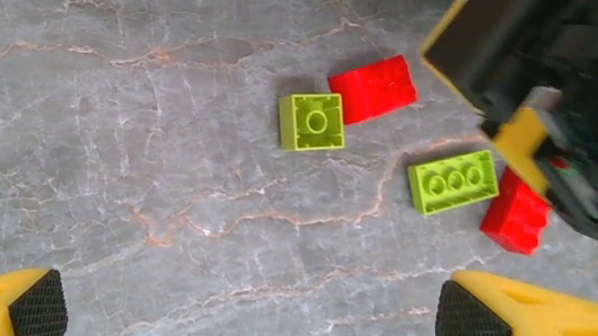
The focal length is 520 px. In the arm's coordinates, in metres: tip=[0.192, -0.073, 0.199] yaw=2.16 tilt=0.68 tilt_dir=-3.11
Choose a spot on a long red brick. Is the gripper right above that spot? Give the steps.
Long red brick: at (514, 213)
Spot straight below the gripper: (112, 209)
Offset right in the image: about 0.262 m
Offset up in the image: about -0.014 m
Image right, in the arm's axes = (cos(yaw), sin(yaw)) = (cos(2.16), sin(2.16)) = (-0.556, 0.831)
Image up, in the arm's axes = (-sin(yaw), cos(yaw)) = (-0.831, -0.556)
Move = offset right * image right + offset up * image up = 0.262 * (-0.556, 0.831) + (-0.014) * (-0.831, -0.556) = (-0.134, 0.226) m
Target = tip + move = (0.192, -0.073) + (-0.134, 0.226) = (0.058, 0.153) m
Distance to move = sqrt((-0.134)^2 + 0.226^2) = 0.263 m
Lined up (within 0.02 m)? 0.263 >= 0.02, so no
